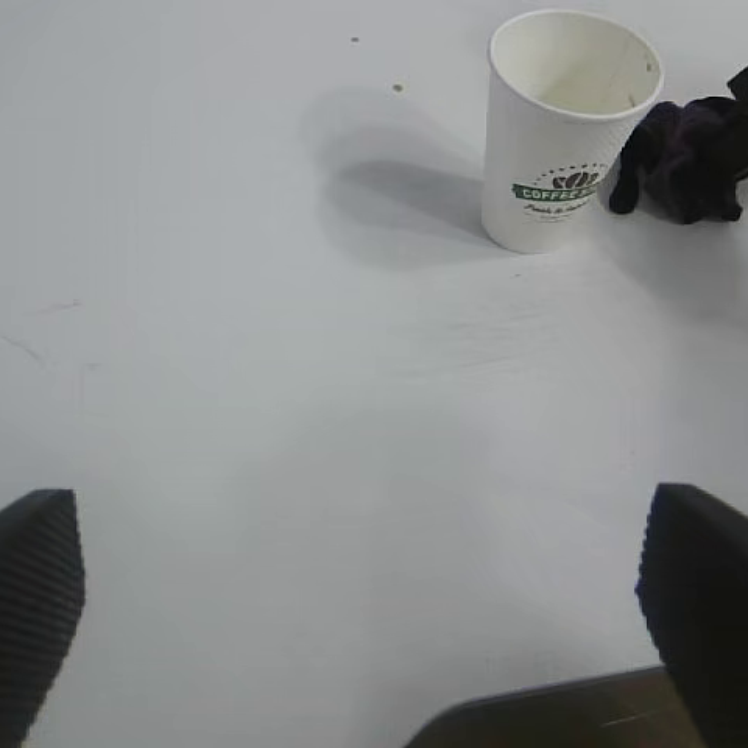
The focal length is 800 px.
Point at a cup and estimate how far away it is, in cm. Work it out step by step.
Position in the image: (575, 78)
Opposite edges: (489, 128), (629, 135)
Size in pixels = √((629 − 489)² + (135 − 128)²) = 140 px
True size ≈ 7.1 cm
Depth = focal length × true size / size in pixels = 800 × 7.1 / 140 = 40.6 cm
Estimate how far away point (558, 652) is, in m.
0.351
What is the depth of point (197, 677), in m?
0.337
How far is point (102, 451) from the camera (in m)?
0.390
